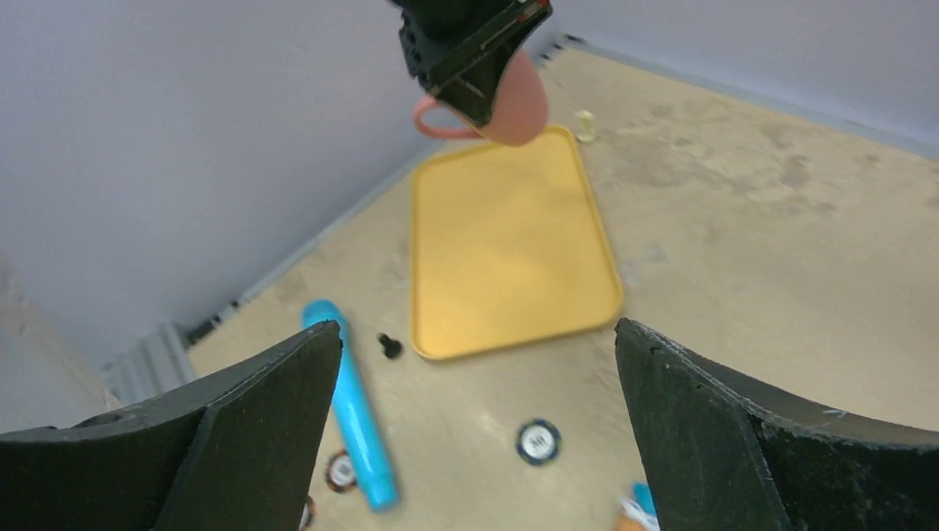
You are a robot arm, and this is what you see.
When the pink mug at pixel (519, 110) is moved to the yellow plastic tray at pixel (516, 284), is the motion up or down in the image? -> Down
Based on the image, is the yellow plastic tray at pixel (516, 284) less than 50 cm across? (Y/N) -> Y
